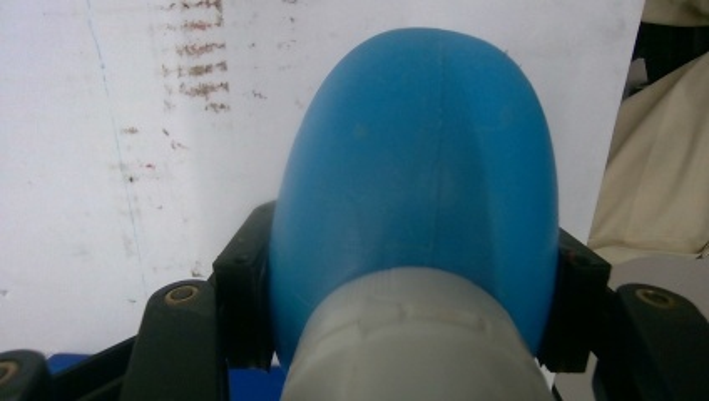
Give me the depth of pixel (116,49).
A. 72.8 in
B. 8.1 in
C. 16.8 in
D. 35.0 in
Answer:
B. 8.1 in
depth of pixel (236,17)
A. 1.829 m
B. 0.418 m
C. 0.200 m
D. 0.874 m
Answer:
C. 0.200 m
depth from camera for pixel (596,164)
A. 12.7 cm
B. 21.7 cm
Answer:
B. 21.7 cm
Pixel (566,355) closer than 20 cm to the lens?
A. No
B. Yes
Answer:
B. Yes
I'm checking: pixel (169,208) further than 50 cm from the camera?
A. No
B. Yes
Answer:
A. No
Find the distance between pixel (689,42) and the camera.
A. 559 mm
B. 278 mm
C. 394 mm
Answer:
C. 394 mm
